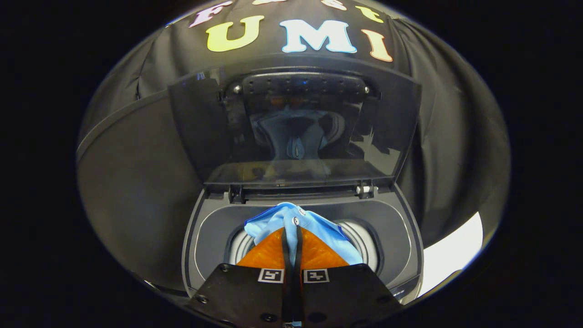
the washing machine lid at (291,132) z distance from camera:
7 in
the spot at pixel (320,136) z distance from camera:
7 in
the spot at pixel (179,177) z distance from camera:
8 in
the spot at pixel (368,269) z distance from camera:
2 in
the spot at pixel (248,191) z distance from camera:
10 in
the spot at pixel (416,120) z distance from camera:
6 in
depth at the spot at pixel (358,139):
8 in
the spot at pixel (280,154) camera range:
8 in
